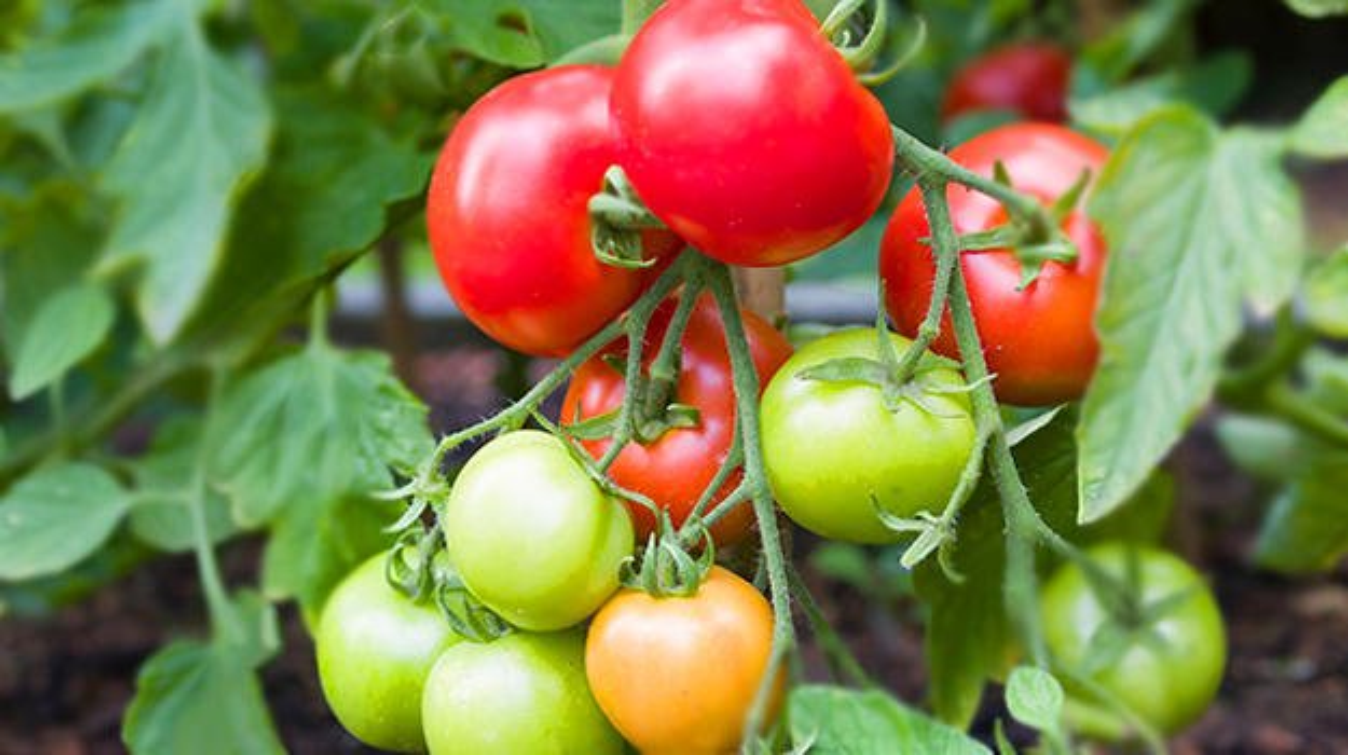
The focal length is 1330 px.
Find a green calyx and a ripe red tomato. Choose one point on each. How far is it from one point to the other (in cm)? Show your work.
Green calyx: at (620, 223), depth ~ 32.6 cm
Ripe red tomato: at (533, 212), depth ~ 32.5 cm
Offset in the image plane ~ 2.1 cm
Depth offset = 32.6 - 32.5 = 0.1 cm
Straight-line distance = sqrt(offset in the image plane**2 + depth offset**2) = sqrt(2.1**2 + 0.1**2) = 2.1 cm
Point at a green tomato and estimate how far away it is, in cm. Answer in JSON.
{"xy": [861, 445], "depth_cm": 30.9}
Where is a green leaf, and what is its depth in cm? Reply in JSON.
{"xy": [1178, 283], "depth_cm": 31.0}
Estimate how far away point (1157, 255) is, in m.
0.31
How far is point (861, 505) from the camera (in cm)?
31.5
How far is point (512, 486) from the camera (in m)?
0.31
